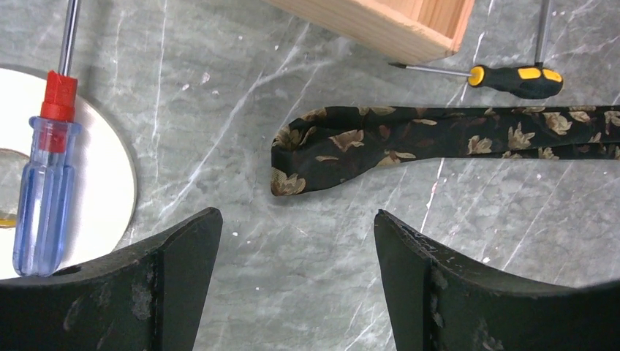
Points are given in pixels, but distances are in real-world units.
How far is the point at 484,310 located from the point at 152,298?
8.0 cm

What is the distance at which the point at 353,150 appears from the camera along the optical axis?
0.676ft

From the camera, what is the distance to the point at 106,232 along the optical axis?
180 mm

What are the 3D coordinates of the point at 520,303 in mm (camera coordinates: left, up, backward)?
(-32, -19, -46)

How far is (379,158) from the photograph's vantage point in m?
0.22

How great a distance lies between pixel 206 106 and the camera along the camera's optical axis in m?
0.20

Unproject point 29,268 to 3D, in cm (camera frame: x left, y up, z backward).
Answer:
(14.0, -4.6, -15.6)

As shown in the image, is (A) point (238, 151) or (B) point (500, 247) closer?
(A) point (238, 151)

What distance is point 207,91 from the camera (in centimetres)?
19.4

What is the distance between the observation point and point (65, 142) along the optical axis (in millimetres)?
155

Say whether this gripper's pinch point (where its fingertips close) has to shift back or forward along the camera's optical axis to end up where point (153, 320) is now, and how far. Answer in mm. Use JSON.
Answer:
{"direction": "back", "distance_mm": 64}

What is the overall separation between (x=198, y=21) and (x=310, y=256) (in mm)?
172

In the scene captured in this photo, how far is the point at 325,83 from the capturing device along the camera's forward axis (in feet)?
0.71

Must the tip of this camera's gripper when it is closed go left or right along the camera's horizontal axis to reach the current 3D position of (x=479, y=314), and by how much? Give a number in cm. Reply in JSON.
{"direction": "right", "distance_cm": 3.7}

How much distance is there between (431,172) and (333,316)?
14.0cm

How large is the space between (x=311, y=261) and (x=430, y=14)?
0.20 meters

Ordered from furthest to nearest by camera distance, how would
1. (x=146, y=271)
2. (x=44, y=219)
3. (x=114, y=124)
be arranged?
1. (x=114, y=124)
2. (x=44, y=219)
3. (x=146, y=271)

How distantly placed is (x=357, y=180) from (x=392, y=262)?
0.409 ft

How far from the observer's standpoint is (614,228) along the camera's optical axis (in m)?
0.35

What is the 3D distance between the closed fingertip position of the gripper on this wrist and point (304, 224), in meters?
0.08

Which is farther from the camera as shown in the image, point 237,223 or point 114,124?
point 237,223

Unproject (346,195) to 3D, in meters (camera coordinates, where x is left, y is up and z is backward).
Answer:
(-0.028, -0.013, -0.236)

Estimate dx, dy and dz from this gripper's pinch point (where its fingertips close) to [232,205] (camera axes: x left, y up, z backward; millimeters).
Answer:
(45, -1, -61)

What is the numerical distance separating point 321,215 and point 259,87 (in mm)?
99

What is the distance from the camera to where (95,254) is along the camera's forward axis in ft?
0.59

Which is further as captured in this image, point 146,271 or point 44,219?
point 44,219

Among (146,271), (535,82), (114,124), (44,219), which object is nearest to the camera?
(146,271)
